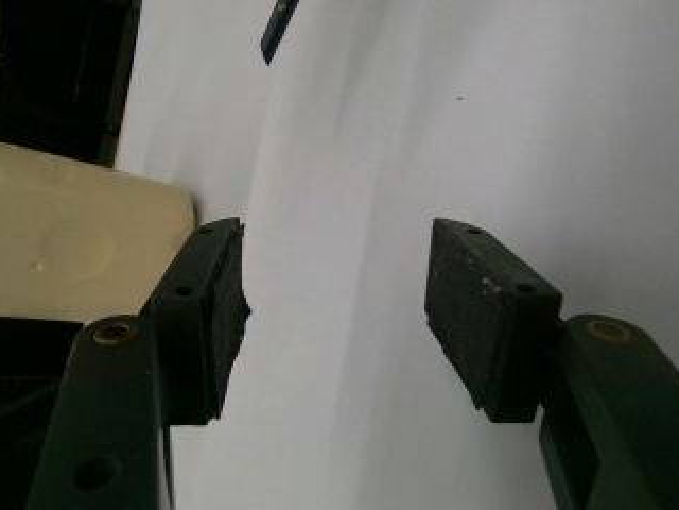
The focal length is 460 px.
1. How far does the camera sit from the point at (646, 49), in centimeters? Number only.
10.6
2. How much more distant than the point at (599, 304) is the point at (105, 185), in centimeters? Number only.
11.7
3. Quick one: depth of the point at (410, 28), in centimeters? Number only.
16.1
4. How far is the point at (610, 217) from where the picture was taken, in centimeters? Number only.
10.7
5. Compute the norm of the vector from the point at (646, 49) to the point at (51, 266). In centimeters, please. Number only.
23.6
